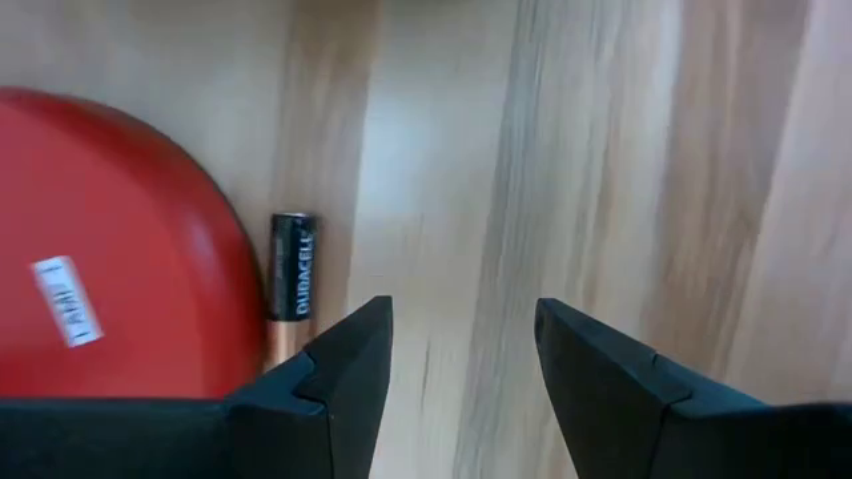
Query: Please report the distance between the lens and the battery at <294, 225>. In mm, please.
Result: Approximately 145 mm.
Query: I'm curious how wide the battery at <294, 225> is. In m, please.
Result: Around 0.014 m across.
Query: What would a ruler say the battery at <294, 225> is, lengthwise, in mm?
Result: Around 37 mm long.
